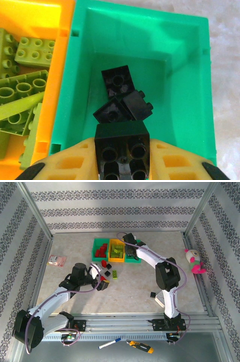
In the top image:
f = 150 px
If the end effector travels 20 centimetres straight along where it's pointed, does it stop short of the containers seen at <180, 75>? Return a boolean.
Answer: False
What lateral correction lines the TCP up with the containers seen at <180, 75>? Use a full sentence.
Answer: Relative to the jaws, the side-to-side position of the containers seen at <180, 75> is 0.064 metres to the right.
